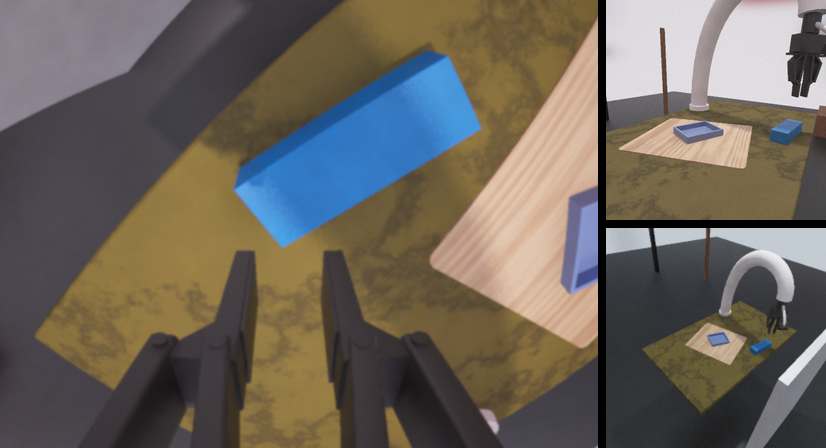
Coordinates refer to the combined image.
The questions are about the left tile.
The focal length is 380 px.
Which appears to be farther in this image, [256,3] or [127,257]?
[256,3]

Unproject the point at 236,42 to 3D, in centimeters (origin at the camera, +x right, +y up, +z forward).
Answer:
(-16.0, 46.5, 89.4)

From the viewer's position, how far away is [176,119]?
0.988 meters

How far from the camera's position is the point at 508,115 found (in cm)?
22.3

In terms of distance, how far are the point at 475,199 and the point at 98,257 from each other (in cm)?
28.4

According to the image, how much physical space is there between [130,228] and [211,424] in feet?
0.704

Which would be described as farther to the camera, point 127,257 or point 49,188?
point 49,188

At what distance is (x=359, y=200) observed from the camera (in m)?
0.215

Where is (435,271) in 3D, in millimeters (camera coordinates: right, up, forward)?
(107, -37, 285)

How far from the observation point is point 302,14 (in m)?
0.866

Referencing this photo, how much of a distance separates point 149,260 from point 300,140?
0.483ft

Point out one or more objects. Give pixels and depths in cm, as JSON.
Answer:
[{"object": "block", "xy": [357, 147], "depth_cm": 19.9}]

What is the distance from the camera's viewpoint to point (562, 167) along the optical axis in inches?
9.48

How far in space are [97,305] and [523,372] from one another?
1.496 ft

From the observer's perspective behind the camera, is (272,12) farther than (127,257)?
Yes

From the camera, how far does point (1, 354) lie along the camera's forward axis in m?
1.494

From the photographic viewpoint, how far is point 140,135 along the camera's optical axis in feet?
3.289

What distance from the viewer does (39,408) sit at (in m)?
1.742
